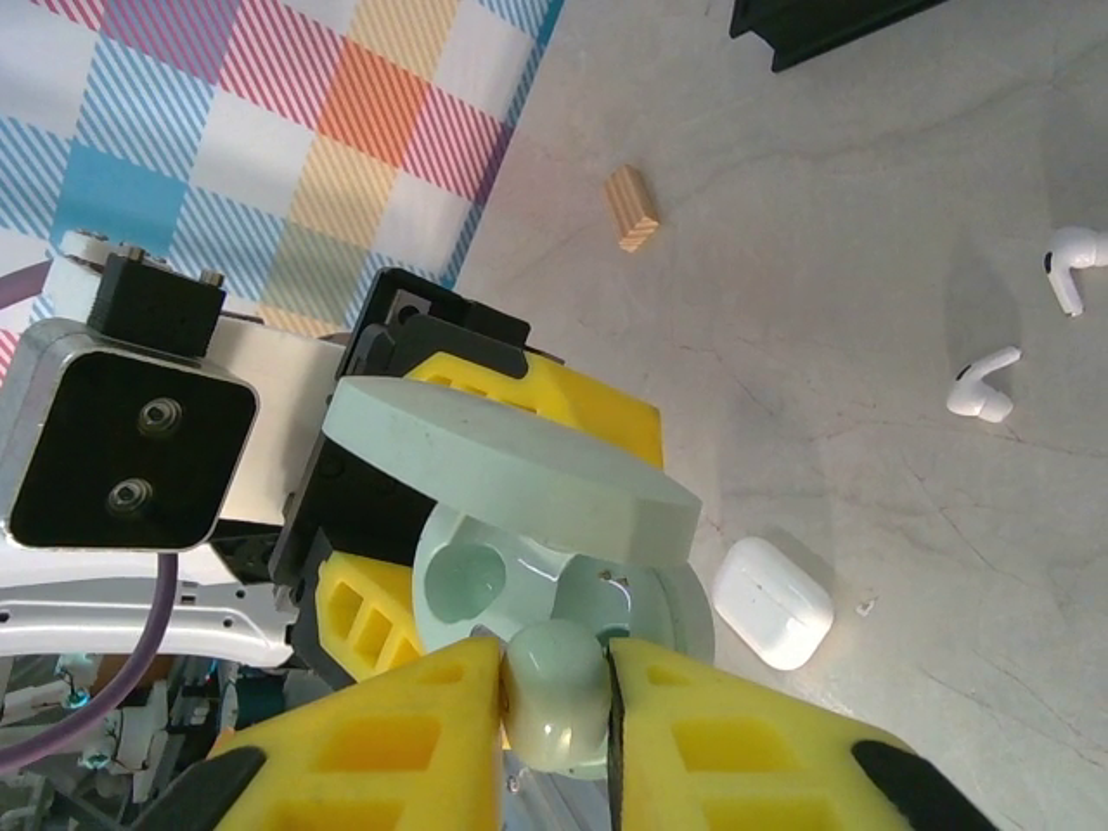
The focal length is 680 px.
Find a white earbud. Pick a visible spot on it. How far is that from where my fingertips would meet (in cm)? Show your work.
Where the fingertips would meet: pixel (556, 674), depth ~ 9.3 cm
White earbud: pixel (1075, 246), depth ~ 24.8 cm
Forward = object depth - fingertip depth = 24.8 - 9.3 = 15.5 cm
Right of the fingertips ~ 19.3 cm
Down from the fingertips ~ -9.8 cm
Total distance = sqrt(forward**2 + right**2 + down**2) = sqrt(15.5**2 + 19.3**2 + (-9.8)**2) = 26.6 cm
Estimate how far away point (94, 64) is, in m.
0.543
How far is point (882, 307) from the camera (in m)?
0.319
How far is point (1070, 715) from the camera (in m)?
0.232
